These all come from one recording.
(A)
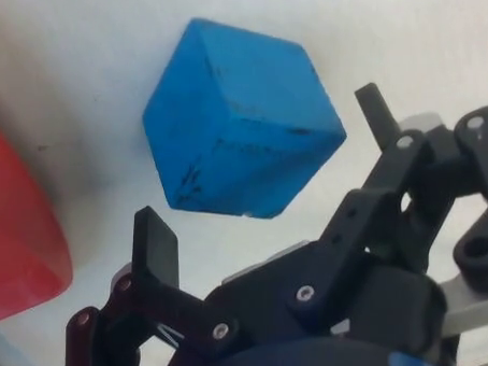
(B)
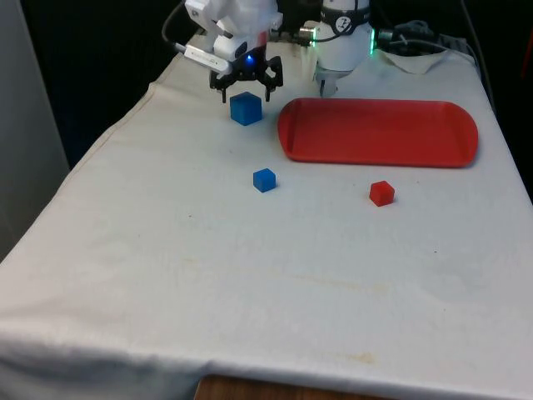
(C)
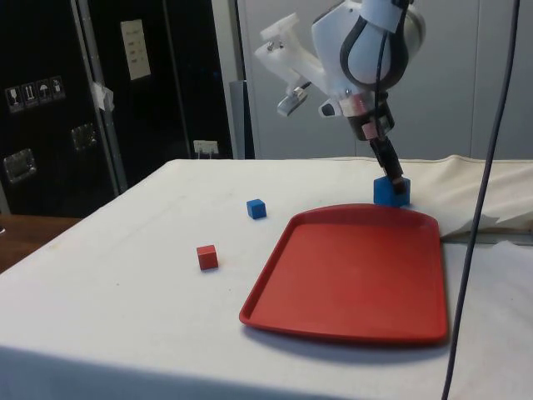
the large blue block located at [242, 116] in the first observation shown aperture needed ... 75 mm
